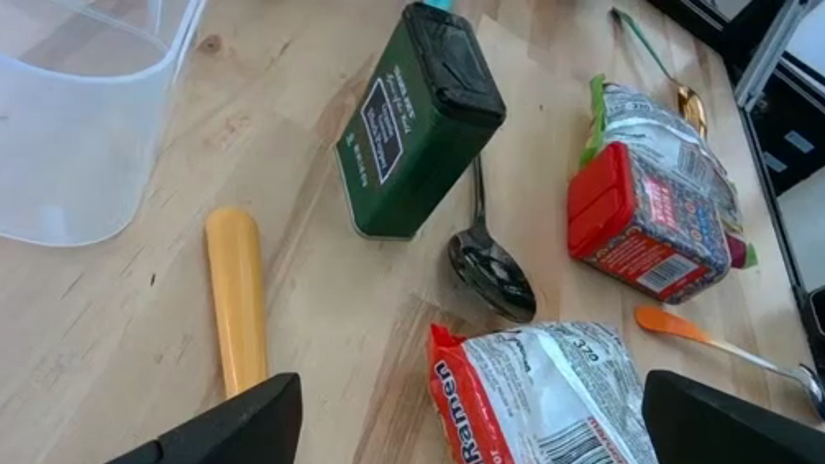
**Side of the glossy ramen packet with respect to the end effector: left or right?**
Right.

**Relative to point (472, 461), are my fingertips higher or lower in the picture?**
Higher.

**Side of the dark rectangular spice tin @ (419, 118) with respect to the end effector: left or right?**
Left.

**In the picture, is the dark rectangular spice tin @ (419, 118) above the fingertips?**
Yes.

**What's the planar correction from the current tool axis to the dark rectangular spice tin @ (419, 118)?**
1.3 cm left, 5.1 cm up.

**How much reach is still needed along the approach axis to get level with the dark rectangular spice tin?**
Approximately 11.7 cm.

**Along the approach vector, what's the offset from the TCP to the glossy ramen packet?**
Approximately 6.1 cm.

